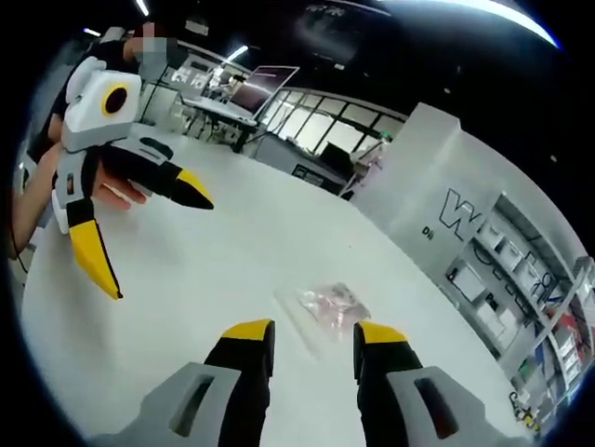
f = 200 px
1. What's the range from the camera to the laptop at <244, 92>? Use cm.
64.0 cm.
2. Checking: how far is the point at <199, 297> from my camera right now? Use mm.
162 mm.
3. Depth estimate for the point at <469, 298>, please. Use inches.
63.3 in.
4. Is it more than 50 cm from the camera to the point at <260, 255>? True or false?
False.
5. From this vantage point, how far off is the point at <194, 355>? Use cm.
11.4 cm.
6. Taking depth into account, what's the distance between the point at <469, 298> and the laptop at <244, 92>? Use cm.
268.0 cm.
